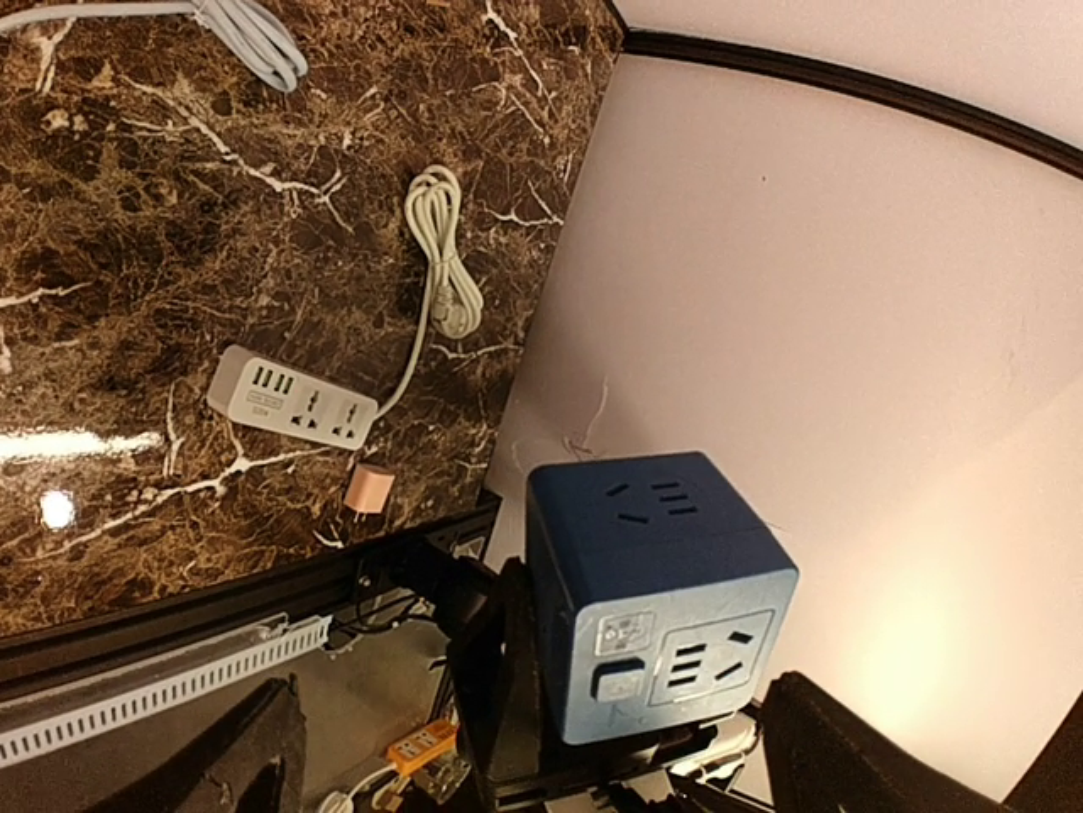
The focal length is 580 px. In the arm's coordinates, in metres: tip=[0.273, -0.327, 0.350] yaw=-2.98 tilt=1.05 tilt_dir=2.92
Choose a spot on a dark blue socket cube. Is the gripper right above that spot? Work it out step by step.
Dark blue socket cube: pixel (664, 583)
Spot straight below the gripper: (10, 299)
Error right in the image ≈ 0.043 m
Error up in the image ≈ -0.012 m
Image right, in the arm's axes = (cos(yaw), sin(yaw)) = (cos(-2.98), sin(-2.98)) = (-0.987, -0.161)
Image up, in the arm's axes = (-sin(yaw), cos(yaw)) = (0.161, -0.987)
Move = error right × image right + error up × image up = 0.043 × (-0.987, -0.161) + (-0.012) × (0.161, -0.987) = (-0.044, 0.005) m
Goal = tip + move = (0.273, -0.327) + (-0.044, 0.005) = (0.229, -0.322) m
Distance to move = √((-0.044)² + 0.005²) = 0.044 m
Lined up (within 0.02 m)? 0.044 ≥ 0.02, so no
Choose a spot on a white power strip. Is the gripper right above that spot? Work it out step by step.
White power strip: pixel (261, 393)
Spot straight below the gripper: (10, 299)
Error right in the image ≈ 0.118 m
Error up in the image ≈ -0.146 m
Image right, in the arm's axes = (cos(yaw), sin(yaw)) = (cos(-2.98), sin(-2.98)) = (-0.987, -0.161)
Image up, in the arm's axes = (-sin(yaw), cos(yaw)) = (0.161, -0.987)
Move = error right × image right + error up × image up = 0.118 × (-0.987, -0.161) + (-0.146) × (0.161, -0.987) = (-0.140, 0.125) m
Goal = tip + move = (0.273, -0.327) + (-0.140, 0.125) = (0.133, -0.202) m
Distance to move = √((-0.140)² + 0.125²) = 0.188 m
Lined up (within 0.02 m)? 0.188 ≥ 0.02, so no
